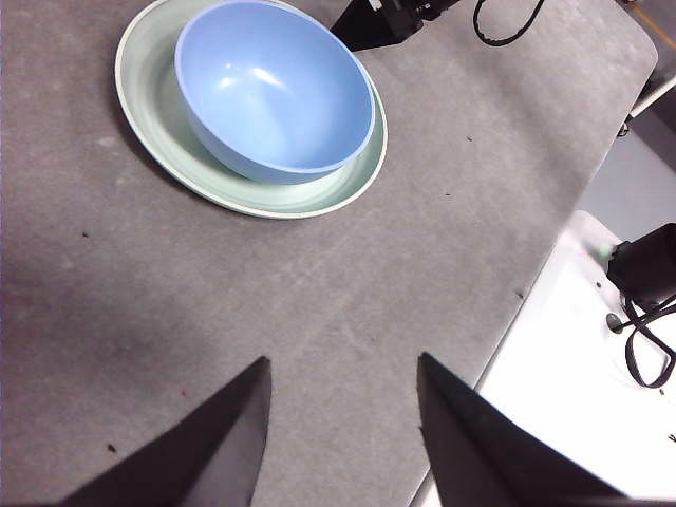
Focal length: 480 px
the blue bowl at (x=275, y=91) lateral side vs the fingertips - Left.
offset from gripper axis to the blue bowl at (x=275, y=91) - Left 2.3 inches; up 2.3 inches.
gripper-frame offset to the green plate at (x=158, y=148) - Left 4.8 inches; up 1.0 inches; forward 8.3 inches.
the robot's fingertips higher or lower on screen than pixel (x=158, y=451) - Higher.
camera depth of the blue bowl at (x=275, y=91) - 15.4 inches.
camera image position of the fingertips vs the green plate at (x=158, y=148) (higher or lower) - Lower.
